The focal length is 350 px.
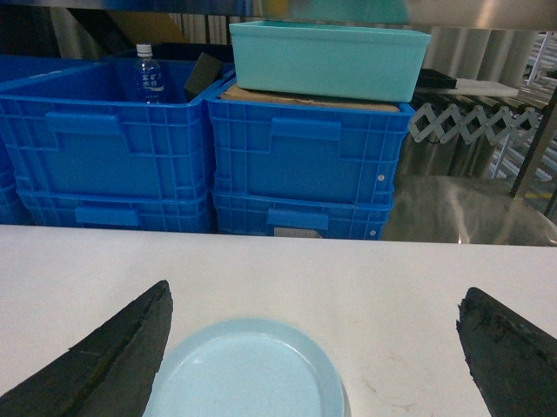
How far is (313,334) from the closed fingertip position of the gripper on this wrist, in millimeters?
331

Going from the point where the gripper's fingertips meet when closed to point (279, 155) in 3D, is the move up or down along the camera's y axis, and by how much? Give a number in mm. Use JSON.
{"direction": "up", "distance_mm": 120}

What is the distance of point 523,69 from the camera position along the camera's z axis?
191.4 cm

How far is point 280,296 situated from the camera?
46.5cm

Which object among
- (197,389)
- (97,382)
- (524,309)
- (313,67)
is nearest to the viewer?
(97,382)

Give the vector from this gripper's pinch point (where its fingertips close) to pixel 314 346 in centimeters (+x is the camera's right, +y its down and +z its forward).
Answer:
(2.6, 11.9, 27.8)

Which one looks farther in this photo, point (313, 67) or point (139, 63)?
point (139, 63)

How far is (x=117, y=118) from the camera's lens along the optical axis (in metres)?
0.494

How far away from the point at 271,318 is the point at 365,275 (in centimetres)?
16.2

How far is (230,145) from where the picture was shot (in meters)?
0.557

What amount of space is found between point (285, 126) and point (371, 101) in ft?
0.567

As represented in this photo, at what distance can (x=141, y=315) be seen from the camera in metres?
0.082

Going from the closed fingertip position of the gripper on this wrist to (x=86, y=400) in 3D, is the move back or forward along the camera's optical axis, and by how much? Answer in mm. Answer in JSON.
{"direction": "back", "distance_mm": 38}

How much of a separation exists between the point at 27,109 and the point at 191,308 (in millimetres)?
378

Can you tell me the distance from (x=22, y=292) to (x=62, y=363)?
1.616 ft

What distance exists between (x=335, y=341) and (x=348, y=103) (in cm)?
38.2

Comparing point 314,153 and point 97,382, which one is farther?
point 314,153

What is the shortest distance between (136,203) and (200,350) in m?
0.299

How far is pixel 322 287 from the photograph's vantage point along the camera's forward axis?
1.589 ft

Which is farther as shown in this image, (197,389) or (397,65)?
(397,65)

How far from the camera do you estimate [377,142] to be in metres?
0.537

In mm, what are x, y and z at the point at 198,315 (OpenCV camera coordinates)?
(-103, 123, 429)

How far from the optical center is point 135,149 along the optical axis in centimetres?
52.7

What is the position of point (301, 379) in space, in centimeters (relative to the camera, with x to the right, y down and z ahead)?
(1.9, 16.8, 35.7)

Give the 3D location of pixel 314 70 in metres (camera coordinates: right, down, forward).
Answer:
(0.052, -0.237, 0.564)

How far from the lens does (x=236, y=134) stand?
548 mm

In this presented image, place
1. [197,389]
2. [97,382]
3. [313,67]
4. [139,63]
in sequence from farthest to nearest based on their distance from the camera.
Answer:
[139,63] → [313,67] → [197,389] → [97,382]
